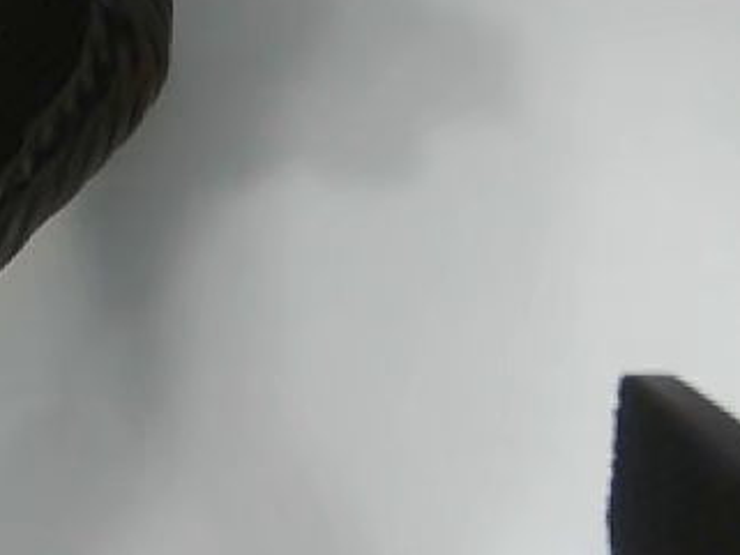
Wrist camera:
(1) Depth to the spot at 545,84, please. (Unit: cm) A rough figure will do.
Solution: 32
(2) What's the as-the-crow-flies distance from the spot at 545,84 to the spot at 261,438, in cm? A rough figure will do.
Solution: 12
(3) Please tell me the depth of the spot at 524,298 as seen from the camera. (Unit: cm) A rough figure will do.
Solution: 32
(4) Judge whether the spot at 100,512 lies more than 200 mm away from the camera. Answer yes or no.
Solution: yes
